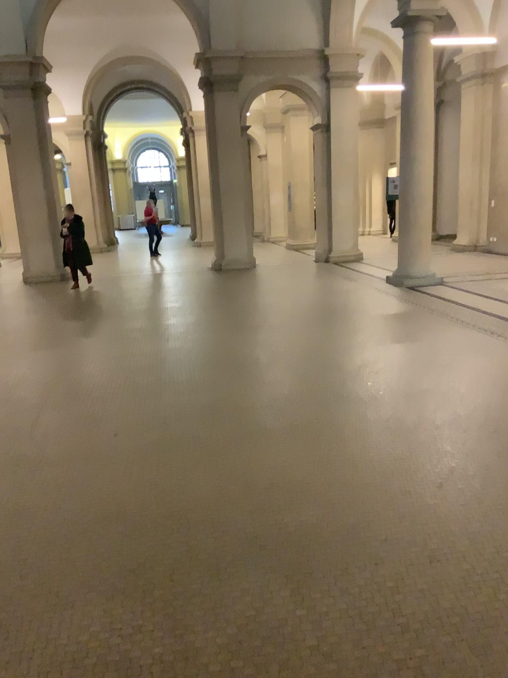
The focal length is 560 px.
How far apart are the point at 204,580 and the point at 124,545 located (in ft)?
1.56

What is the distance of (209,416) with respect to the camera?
13.7 ft

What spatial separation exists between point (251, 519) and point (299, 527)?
0.81 feet

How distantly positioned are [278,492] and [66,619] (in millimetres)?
1238

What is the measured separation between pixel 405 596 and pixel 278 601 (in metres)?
0.50

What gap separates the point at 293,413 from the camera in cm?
413

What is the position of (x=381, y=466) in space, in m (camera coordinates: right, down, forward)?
(0.74, 0.78, 3.25)

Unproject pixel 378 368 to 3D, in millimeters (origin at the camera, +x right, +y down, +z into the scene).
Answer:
(1114, 325, 4977)

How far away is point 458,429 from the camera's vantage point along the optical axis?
370 centimetres

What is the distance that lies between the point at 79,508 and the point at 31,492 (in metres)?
0.38

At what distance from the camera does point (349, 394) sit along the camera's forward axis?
14.5ft

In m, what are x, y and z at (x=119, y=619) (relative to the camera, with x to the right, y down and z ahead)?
(-0.51, 1.10, 2.15)

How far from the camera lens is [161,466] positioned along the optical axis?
3.40 metres

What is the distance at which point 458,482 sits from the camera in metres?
3.03

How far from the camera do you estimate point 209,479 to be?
321 centimetres

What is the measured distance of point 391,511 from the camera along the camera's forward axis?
2783 mm

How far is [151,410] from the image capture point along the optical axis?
14.1ft

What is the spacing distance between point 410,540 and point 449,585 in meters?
0.31
